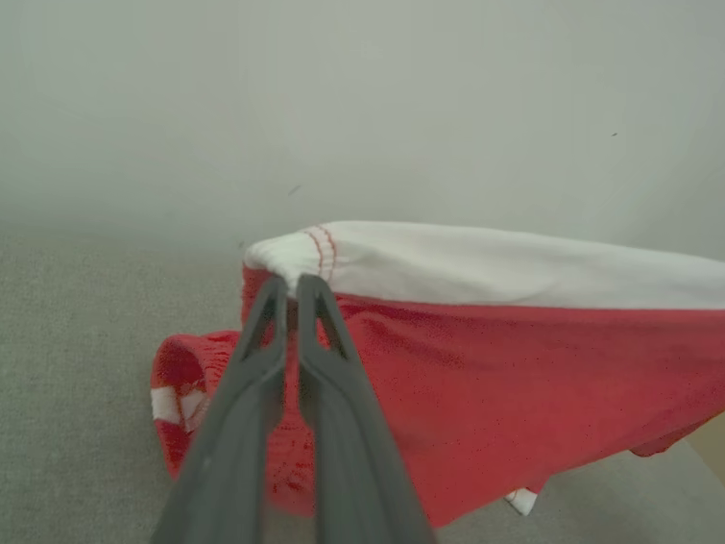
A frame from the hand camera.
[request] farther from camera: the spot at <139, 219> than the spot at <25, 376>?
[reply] Yes.
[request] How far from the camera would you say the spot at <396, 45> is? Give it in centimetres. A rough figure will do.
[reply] Close to 42 cm.
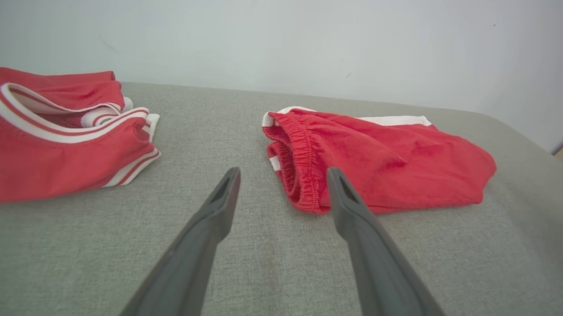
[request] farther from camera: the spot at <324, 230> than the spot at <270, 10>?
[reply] No.
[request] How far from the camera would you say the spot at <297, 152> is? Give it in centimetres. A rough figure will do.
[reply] Close to 18 cm.
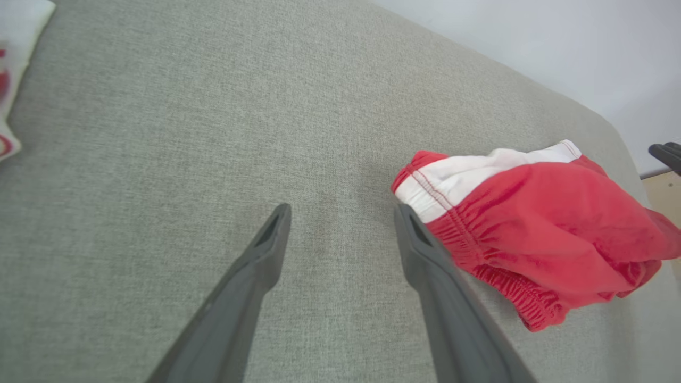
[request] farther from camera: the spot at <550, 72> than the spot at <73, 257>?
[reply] Yes.
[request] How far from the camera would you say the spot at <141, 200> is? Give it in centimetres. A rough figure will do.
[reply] Close to 12 cm.
